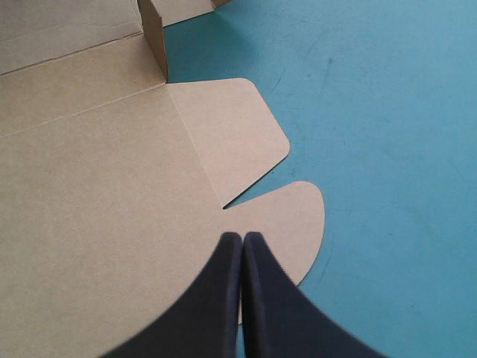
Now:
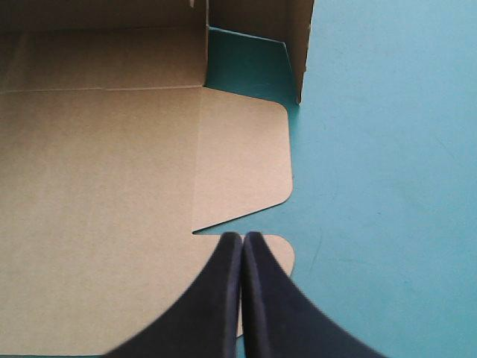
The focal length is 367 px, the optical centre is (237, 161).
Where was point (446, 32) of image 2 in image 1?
[474, 67]
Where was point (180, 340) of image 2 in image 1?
on the gripper
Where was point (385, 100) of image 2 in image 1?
[408, 125]
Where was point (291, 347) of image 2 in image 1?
on the gripper
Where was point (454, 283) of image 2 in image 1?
[460, 312]
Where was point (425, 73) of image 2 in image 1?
[450, 104]
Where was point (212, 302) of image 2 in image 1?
on the gripper
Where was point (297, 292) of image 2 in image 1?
on the gripper
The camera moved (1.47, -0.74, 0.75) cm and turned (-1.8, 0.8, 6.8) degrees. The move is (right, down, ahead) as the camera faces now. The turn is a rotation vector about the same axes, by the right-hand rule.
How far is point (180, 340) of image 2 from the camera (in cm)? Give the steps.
Same point in image 1: it moves with the camera, so can't triangulate
Depth by eye ≈ 6.4 cm
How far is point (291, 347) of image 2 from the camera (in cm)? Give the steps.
Same point in image 1: it moves with the camera, so can't triangulate
Depth by eye ≈ 6.2 cm
